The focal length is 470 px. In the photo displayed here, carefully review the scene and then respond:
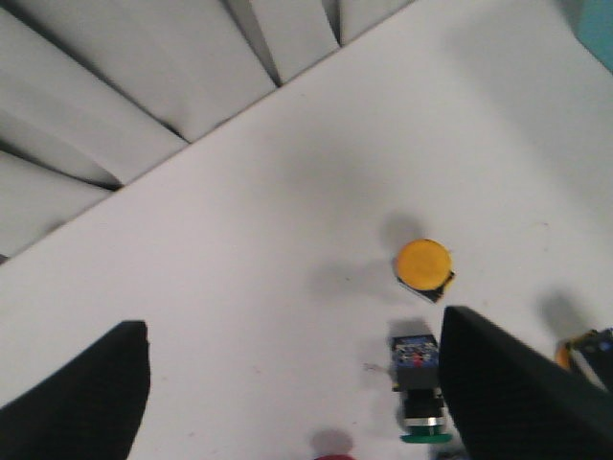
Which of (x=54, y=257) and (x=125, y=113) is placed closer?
(x=125, y=113)

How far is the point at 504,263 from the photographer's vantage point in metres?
0.40

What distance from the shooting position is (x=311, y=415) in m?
0.41

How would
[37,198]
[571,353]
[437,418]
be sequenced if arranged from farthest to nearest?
[37,198] > [437,418] > [571,353]

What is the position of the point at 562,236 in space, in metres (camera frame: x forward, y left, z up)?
(0.398, -0.214, -0.021)

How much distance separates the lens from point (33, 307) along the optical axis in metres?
0.51

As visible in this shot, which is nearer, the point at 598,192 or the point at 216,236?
the point at 598,192

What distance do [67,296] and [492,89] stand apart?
479 mm

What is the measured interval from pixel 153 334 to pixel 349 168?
254 millimetres

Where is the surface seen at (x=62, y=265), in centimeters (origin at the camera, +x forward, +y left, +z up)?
(51.8, 26.5, -6.0)

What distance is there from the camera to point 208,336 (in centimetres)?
45.4

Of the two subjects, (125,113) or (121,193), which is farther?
(121,193)

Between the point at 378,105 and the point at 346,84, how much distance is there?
0.144 feet

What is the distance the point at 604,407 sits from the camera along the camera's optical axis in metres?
0.07

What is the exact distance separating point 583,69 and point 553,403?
1.457ft

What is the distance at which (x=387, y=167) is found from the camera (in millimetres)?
456

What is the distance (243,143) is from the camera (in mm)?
507

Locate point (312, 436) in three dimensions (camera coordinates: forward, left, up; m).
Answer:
(0.404, -0.005, -0.192)

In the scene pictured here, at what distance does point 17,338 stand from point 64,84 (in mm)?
300

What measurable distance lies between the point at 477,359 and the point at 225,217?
1.328 feet

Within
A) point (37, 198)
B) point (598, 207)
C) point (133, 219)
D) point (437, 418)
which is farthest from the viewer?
point (133, 219)

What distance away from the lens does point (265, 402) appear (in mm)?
422

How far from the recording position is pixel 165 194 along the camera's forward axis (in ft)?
1.69
